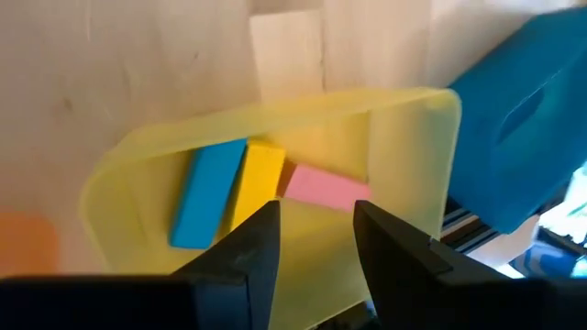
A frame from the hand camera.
### If the yellow bar is your reference, is the yellow tray at (376, 134) up or down in this image?
Up

### To reach the yellow bar, which way would the yellow tray at (376, 134) need to slide across the image, right or left?
Left

